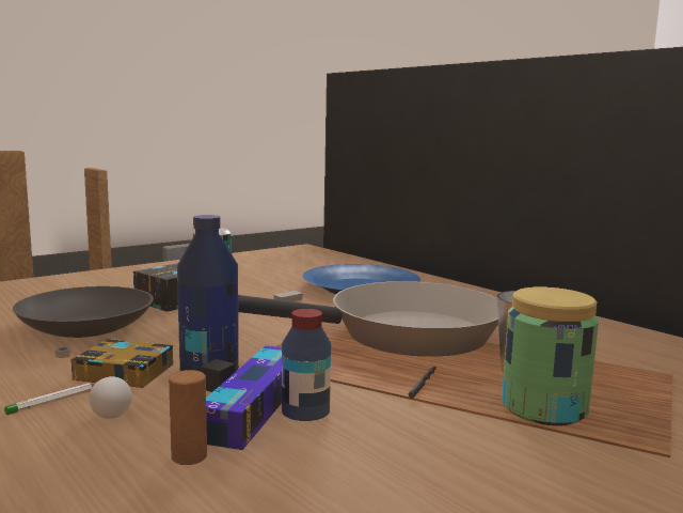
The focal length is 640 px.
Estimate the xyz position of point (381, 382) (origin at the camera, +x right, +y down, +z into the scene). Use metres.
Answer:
(0.045, 0.142, 0.727)

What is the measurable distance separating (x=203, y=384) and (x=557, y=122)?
0.81m

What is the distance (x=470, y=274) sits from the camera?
128.0 cm

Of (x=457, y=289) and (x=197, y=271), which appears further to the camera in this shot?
(x=457, y=289)

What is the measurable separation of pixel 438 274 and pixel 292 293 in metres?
0.40

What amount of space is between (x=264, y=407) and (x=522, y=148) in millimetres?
753

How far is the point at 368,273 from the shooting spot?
4.040 feet

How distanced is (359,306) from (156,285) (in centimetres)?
31.5

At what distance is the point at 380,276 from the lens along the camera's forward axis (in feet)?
3.99

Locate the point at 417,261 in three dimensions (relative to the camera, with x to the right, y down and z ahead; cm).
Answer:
(16.5, 1.1, 138.6)

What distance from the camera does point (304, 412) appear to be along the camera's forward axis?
0.63 m

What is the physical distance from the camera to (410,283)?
1.01m

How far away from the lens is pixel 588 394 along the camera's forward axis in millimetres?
632

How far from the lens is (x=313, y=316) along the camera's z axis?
623 millimetres

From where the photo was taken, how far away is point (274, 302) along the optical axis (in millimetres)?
824

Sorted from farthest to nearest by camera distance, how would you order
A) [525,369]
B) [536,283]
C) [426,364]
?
[536,283]
[426,364]
[525,369]

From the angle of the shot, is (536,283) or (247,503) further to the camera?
(536,283)

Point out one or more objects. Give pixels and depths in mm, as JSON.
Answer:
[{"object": "pan", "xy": [402, 311], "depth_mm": 994}, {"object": "plate", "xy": [355, 276], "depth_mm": 1222}, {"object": "bottle", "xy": [305, 368], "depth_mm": 621}, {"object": "cylinder", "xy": [188, 417], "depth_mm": 536}]
